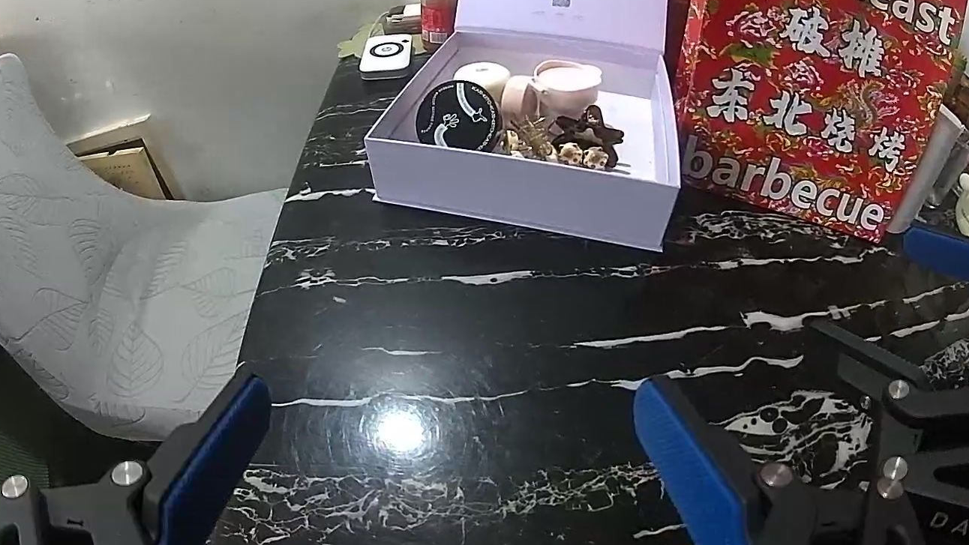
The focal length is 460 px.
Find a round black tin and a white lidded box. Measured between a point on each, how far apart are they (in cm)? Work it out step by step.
Round black tin: at (459, 115), depth ≈ 34.6 cm
White lidded box: at (529, 203), depth ≈ 31.6 cm
Offset across the image ≈ 8.6 cm
Depth offset = 34.6 − 31.6 = 3.0 cm
Straight-line distance = √(offset across the image² + depth offset²) = √(8.6² + 3.0²) = 9.1 cm
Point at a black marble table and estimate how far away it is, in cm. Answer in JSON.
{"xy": [469, 360], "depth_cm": 26.1}
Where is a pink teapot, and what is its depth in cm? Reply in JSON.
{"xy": [562, 83], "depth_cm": 35.8}
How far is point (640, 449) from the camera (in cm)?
21.4
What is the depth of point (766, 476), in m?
0.06
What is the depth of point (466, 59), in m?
0.48
